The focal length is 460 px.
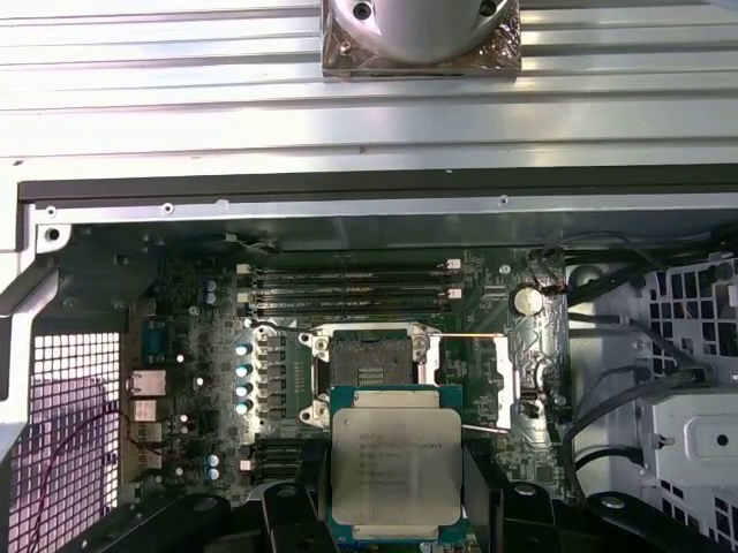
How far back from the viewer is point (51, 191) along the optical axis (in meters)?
0.189

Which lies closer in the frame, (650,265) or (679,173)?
(679,173)

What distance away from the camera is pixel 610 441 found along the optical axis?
1.090 feet

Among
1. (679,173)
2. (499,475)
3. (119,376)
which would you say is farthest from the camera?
(119,376)

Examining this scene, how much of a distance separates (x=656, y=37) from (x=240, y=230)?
35.8 centimetres

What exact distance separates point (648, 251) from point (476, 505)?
26.6 cm

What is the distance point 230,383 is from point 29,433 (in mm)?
130

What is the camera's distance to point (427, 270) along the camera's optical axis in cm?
32.9

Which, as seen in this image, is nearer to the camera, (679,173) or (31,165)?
(679,173)

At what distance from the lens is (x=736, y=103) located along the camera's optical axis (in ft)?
1.159

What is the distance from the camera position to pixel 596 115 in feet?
1.176

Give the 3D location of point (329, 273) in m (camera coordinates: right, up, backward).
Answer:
(-0.027, 0.006, -0.332)

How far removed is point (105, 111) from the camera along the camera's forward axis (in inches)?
14.48

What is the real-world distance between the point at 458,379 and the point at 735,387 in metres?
0.158

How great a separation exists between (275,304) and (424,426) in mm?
201

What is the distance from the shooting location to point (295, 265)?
334 millimetres

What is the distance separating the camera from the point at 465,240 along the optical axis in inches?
12.25

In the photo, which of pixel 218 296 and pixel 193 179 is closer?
pixel 193 179

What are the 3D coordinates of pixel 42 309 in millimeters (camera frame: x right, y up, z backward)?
(-144, -12, -201)

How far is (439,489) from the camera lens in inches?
5.87

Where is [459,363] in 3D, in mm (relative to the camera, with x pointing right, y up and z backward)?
(66, -58, -326)

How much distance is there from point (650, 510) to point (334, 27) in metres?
0.371

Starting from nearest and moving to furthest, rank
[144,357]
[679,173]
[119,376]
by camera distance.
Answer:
1. [679,173]
2. [119,376]
3. [144,357]
